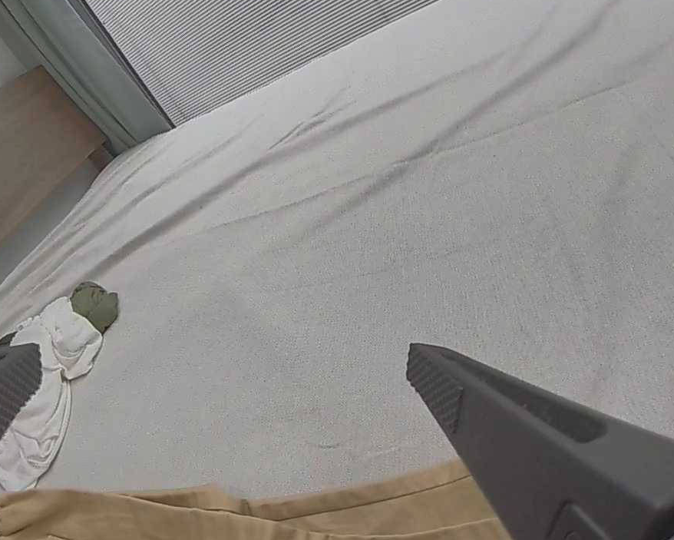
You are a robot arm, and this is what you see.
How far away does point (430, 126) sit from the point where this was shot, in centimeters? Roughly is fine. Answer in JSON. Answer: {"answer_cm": 49}
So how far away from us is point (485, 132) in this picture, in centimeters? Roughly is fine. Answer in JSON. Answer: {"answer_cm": 43}
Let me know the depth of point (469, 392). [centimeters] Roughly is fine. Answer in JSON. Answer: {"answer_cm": 8}
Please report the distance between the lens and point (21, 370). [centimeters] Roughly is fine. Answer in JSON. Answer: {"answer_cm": 8}
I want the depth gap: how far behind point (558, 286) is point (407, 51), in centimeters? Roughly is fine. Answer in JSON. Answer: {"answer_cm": 42}
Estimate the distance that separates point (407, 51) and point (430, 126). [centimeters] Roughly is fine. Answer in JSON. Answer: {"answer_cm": 32}
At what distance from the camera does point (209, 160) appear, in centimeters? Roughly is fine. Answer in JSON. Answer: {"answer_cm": 79}
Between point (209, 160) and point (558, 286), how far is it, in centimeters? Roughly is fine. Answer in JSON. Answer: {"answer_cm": 71}
